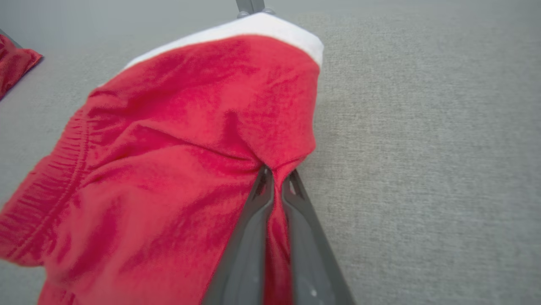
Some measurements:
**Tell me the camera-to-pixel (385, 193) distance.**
11.5 cm.

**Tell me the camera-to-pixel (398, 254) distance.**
10.0 cm.

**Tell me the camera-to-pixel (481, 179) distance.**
11.0 cm.

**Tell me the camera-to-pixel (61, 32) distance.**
69.0 cm.

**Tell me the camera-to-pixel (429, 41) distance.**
17.5 cm.

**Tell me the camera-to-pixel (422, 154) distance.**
12.2 cm.

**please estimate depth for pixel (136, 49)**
26.1 cm.

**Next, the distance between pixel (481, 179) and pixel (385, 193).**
5.3 cm.

